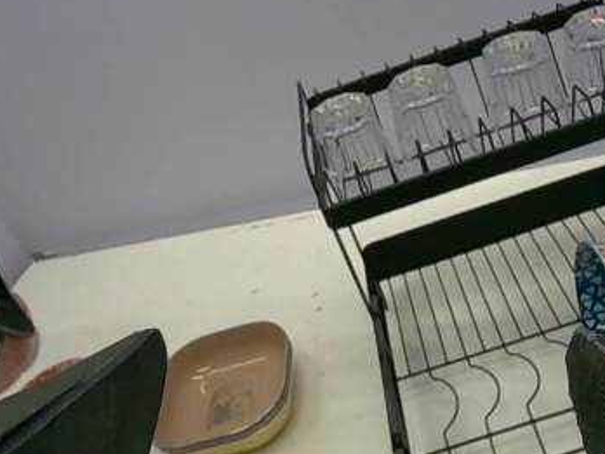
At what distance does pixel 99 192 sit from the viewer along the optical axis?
1085mm

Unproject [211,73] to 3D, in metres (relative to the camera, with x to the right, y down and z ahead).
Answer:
(-0.117, -0.199, 0.911)

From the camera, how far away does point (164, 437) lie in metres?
0.665

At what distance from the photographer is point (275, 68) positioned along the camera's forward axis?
2.900 ft

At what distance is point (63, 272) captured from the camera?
110.1cm

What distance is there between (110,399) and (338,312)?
25.41 inches

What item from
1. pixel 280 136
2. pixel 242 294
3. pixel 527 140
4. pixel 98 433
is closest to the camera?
pixel 98 433

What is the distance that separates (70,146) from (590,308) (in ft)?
2.563

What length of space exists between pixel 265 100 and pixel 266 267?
22.0 cm

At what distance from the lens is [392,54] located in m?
0.833

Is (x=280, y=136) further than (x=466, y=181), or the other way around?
(x=280, y=136)

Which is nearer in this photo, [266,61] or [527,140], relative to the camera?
[527,140]

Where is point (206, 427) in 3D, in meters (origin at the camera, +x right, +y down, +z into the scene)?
(-0.093, 0.195, 0.676)

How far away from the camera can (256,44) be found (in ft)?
2.855

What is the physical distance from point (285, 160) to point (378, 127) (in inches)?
17.18

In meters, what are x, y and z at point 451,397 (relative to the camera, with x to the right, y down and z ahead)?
(0.130, 0.149, 0.586)

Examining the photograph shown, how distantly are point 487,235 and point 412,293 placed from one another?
0.101 meters

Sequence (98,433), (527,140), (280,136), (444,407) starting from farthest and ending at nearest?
(280,136) → (444,407) → (527,140) → (98,433)

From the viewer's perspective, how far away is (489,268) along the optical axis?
70.5 cm

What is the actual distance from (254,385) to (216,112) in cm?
40.6

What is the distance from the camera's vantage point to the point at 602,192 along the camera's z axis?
0.684 meters

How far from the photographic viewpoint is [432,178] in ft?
1.466
